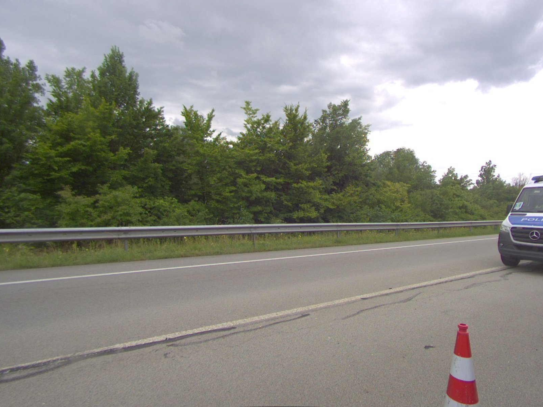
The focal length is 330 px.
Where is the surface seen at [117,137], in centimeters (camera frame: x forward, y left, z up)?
(1599, 722, 298)

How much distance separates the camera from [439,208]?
2592cm

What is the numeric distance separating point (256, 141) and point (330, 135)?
7337 millimetres

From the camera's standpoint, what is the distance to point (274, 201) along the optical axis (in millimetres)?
20153

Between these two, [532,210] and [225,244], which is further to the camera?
[225,244]

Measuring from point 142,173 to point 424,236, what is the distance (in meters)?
13.4

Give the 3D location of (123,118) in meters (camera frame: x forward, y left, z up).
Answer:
(15.30, 6.64, 3.65)

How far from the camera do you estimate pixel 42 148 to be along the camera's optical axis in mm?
12651

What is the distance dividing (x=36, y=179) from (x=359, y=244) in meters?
13.1

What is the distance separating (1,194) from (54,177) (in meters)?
1.69

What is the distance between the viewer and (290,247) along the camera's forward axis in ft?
35.5

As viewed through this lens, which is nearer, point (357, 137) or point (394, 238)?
point (394, 238)

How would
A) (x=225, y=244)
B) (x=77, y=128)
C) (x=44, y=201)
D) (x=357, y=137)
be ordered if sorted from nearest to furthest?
(x=225, y=244)
(x=44, y=201)
(x=77, y=128)
(x=357, y=137)

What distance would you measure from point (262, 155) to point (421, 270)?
11.6m

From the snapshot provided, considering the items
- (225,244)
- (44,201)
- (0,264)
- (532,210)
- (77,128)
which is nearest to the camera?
(0,264)

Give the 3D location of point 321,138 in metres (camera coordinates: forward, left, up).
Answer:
(24.41, -3.70, 4.61)

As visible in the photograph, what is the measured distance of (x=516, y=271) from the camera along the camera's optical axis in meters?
7.67

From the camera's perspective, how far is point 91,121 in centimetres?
1366

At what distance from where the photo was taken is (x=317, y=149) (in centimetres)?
2356

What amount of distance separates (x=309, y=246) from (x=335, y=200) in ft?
26.5

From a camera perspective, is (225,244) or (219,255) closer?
(219,255)

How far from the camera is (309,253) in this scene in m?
9.72

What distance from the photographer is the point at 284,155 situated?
2079 cm
